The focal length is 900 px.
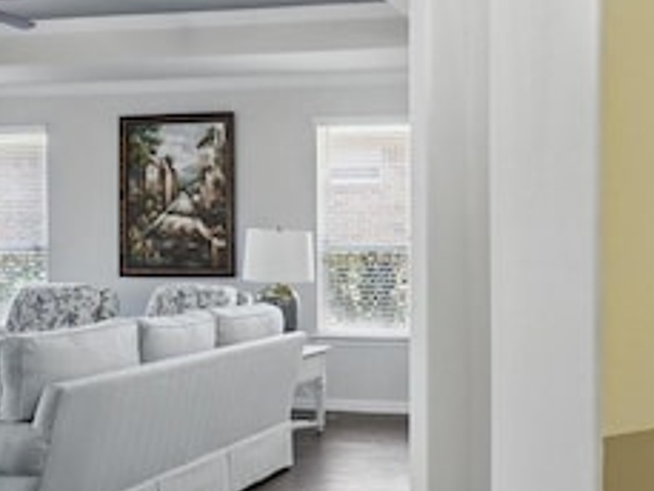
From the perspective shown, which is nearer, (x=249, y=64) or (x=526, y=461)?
(x=526, y=461)

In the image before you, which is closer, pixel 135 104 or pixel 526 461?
pixel 526 461

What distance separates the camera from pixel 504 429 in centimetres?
246

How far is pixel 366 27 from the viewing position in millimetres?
6405

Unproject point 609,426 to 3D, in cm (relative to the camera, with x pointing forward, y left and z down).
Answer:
(208, -68, 44)

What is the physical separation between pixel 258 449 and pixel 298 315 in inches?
90.5

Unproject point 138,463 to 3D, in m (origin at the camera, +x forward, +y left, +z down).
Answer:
(4.20, 0.77, 0.95)

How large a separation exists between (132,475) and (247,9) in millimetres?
3623

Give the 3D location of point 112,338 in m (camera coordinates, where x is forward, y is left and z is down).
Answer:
(4.15, 0.87, 0.40)

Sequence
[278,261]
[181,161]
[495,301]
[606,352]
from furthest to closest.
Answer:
[181,161] > [278,261] > [495,301] > [606,352]

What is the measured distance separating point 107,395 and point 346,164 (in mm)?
3891

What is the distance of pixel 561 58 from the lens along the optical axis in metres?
2.21

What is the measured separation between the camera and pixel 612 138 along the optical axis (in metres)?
2.09

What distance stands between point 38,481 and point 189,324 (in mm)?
1146

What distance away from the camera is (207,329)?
15.6 feet

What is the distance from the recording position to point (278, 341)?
5215 mm

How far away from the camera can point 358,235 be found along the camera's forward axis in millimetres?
7412

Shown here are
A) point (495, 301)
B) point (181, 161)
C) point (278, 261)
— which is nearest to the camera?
point (495, 301)

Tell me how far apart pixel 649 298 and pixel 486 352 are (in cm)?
58

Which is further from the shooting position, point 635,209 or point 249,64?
point 249,64

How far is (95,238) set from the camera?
8208 mm

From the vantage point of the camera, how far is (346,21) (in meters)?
6.45

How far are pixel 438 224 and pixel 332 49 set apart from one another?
4.13 meters
